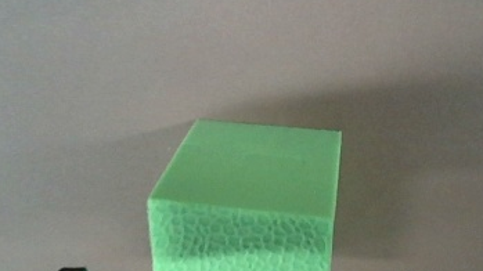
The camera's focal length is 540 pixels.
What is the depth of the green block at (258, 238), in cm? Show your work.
Physical size: about 5.7 cm
Edges: (150, 230), (331, 244)
Size in pixels = sqrt((331 - 150)^2 + (244 - 230)^2) = 182 px
Depth = focal length * physical size / size in pixels = 540 * 5.7 / 182 = 16.9 cm
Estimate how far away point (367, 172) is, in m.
0.221
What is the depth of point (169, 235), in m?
0.171
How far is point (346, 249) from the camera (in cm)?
23.7
